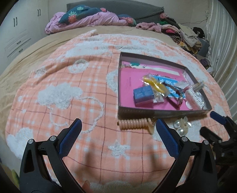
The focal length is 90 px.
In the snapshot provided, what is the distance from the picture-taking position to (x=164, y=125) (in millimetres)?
89

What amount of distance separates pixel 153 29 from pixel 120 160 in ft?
5.243

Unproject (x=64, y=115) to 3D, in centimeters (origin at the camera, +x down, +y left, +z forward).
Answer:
(4.5, 11.7, 17.1)

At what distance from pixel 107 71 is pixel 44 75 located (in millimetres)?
236

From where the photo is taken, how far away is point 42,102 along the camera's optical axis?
0.177 metres

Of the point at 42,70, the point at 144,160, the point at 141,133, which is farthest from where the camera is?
the point at 42,70

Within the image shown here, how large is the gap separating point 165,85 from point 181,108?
0.264ft

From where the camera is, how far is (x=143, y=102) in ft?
0.624

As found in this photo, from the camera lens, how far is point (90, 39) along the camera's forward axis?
1.586 feet

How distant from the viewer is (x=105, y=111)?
7.37 inches

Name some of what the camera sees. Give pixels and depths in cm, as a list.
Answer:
- blanket [59,92]: 20.6 cm

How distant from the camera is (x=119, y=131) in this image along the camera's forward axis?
0.165 meters

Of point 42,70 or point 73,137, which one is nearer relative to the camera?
point 73,137

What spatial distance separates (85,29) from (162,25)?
1422mm

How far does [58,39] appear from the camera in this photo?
618 millimetres

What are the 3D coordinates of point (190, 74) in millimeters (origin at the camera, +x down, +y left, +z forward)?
(-83, -306, 288)

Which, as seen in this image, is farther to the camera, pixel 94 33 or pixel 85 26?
pixel 85 26

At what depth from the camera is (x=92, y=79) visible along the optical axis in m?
0.249
